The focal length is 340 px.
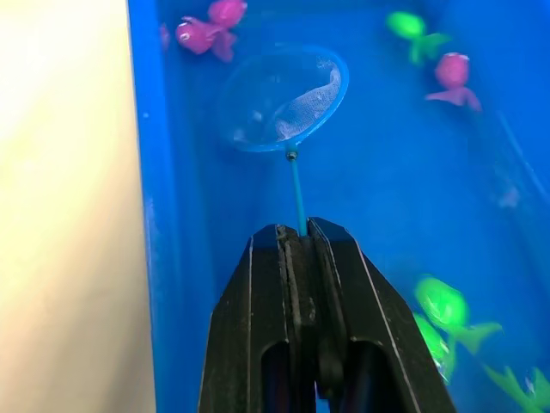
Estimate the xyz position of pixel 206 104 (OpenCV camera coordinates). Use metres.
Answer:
(-0.032, -0.047, 0.160)

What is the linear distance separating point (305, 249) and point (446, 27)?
0.611ft

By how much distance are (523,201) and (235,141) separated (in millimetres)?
146

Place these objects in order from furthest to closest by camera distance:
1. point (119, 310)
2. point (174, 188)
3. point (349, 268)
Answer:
1. point (119, 310)
2. point (174, 188)
3. point (349, 268)

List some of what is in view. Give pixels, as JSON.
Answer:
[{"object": "net ring", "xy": [284, 99]}]

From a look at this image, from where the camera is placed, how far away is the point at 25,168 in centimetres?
18.0

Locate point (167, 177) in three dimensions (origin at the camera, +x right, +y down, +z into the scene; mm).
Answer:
(-34, -8, 105)

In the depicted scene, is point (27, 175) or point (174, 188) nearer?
point (174, 188)

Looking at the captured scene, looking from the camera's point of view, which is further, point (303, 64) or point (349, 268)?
point (303, 64)

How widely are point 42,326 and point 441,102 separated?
23.0 centimetres

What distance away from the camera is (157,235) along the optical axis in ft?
0.283

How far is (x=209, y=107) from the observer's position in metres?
0.160

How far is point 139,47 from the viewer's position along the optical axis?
0.401 ft

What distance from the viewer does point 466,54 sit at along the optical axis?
0.612 feet

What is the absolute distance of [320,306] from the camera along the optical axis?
6.4 centimetres

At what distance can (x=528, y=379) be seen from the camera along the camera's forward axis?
0.135 m

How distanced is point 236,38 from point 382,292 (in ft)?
0.570

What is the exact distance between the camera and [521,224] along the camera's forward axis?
0.539 feet
